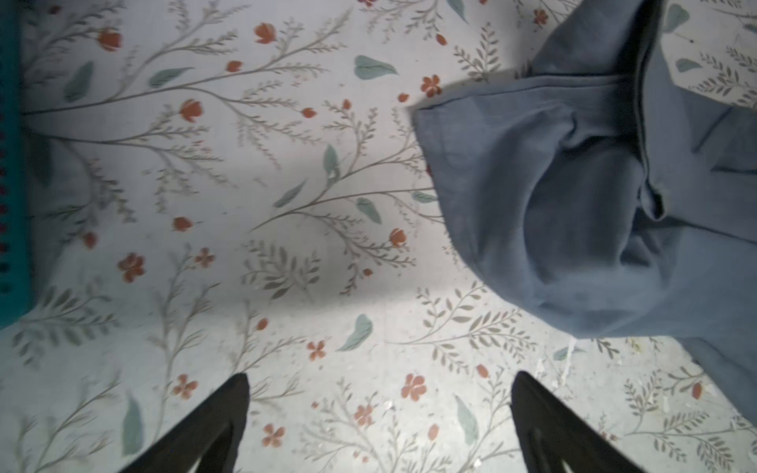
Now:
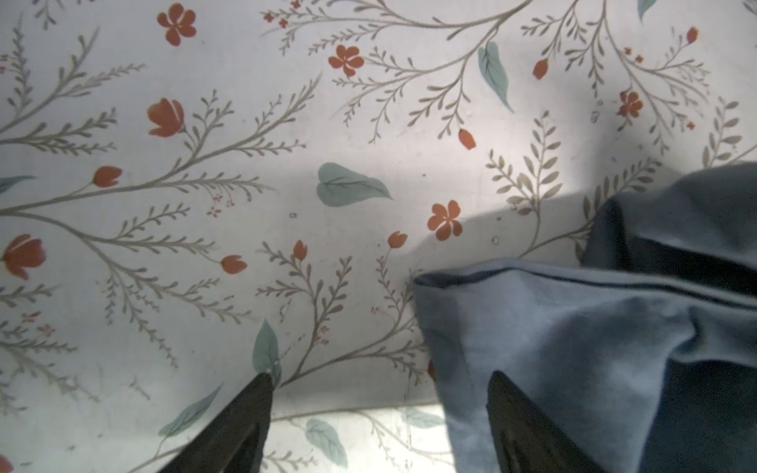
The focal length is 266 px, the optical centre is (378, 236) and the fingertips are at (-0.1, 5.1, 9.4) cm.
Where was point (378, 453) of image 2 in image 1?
[399, 216]
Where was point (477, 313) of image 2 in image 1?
[451, 123]
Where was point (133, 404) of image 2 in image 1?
[256, 189]
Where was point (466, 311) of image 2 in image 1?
[444, 121]
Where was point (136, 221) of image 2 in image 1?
[252, 90]
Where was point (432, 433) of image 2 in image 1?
[430, 205]
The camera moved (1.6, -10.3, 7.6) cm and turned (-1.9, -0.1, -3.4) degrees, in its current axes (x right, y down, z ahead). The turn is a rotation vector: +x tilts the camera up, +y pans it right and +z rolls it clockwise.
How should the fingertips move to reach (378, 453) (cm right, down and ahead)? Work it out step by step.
In image 1: (399, 216)
Lens distortion: small
Without the rotation = (399, 216) rotated by (1.9, 0.1, 3.4) degrees = (401, 208)
Parallax in y = 208 - 453 = -245 px
Pixels from centre = 208 - 236 = -28 px
Depth = (focal length × move down - pixels from centre × move ahead) / parallax = (266 × (-10.3) - (-28) × 7.6) / (-245) = (-2739.8 - (-212.8)) / (-245) = -2527 / (-245) = 10.3 cm
Right of the camera ≈ 0.0 cm
Down from the camera ≈ 7.8 cm
Offset = (right, down, depth) - fingertips = (0.0, 7.8, 10.3) - (-0.1, 5.1, 9.4) = (0.1, 2.7, 0.9) cm
Is that point where the fingertips would close? no
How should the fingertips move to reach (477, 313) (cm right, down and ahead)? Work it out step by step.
In image 1: (451, 123)
Lens distortion: small, but non-square pixels can throw off triangulation
Depth ≈ 10.8 cm
Right of the camera ≈ 4.0 cm
Down from the camera ≈ 2.9 cm
Offset = (right, down, depth) - fingertips = (4.0, 2.9, 10.8) - (-0.1, 5.1, 9.4) = (4.1, -2.2, 1.4) cm
Is that point where the fingertips would close? no
